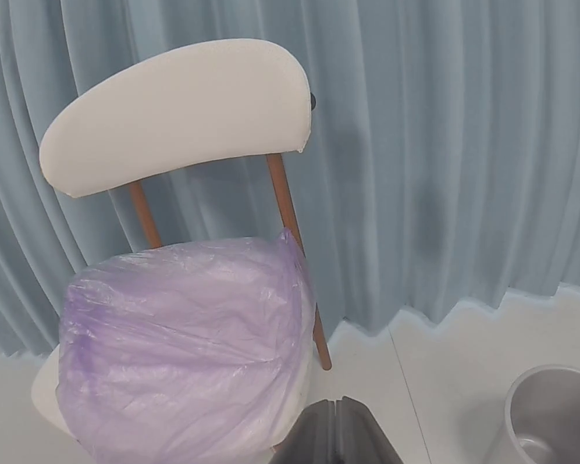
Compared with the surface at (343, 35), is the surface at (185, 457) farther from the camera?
no
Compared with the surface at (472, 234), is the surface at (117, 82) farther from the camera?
no
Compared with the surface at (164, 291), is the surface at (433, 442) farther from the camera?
yes
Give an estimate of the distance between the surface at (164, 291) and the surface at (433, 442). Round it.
Around 25 inches.
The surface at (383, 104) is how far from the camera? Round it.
Estimated at 24 inches.
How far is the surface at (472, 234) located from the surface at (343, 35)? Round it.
Looks like 25 inches.
